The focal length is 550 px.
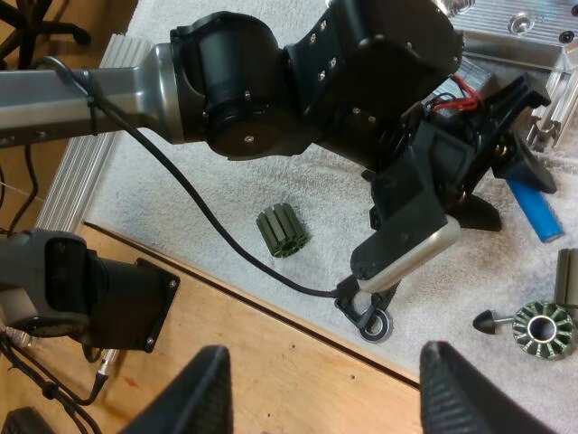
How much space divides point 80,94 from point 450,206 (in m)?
0.249

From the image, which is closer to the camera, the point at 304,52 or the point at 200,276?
the point at 304,52

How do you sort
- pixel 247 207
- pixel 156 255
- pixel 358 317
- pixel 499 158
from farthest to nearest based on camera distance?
pixel 156 255, pixel 247 207, pixel 358 317, pixel 499 158

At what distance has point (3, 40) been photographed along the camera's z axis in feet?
7.650

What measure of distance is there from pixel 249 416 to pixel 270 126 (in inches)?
13.29

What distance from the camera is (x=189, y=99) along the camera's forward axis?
1.005 feet

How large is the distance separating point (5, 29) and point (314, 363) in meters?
2.432

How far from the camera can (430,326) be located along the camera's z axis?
1.547ft

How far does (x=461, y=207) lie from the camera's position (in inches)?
15.86

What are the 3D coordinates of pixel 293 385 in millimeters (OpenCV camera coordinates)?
(-2, 153, 528)

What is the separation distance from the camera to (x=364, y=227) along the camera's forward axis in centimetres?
52.8

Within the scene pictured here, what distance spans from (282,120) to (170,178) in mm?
402

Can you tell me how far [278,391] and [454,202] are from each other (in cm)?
26.6

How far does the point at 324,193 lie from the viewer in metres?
0.561

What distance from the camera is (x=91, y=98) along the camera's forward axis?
0.311 metres

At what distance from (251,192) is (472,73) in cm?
26.2

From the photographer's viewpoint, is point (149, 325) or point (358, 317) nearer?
point (358, 317)

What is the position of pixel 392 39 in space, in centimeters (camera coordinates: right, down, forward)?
(4.8, -9.2, 27.3)

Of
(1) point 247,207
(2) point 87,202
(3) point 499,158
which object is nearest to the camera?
(3) point 499,158

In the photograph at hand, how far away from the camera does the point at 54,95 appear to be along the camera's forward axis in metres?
0.306

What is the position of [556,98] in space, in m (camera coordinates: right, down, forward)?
(0.207, -0.101, 0.439)

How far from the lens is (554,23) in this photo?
0.415m

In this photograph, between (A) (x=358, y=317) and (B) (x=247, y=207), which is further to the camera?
(B) (x=247, y=207)
